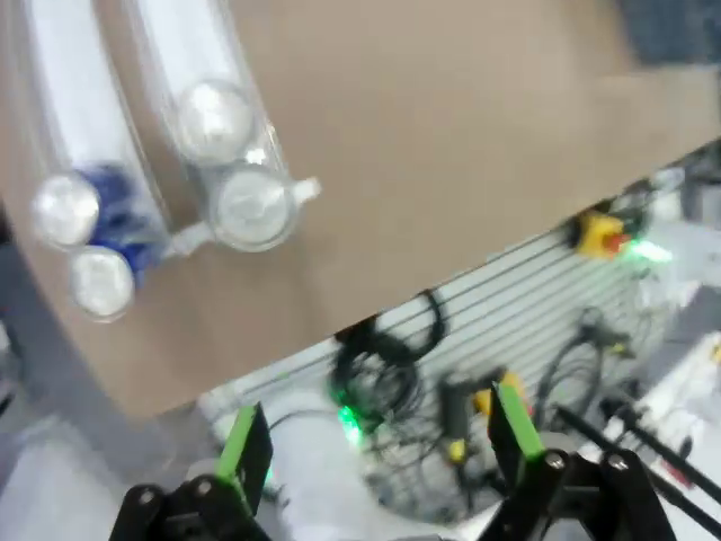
In this image, which is closer: the point at (481, 490) or the point at (163, 338)?
Answer: the point at (163, 338)
The point at (163, 338) from the point at (641, 148), distance?
Answer: 70.7 cm
Give the depth of the point at (580, 422) relative to the camera.
Answer: 74.6 cm
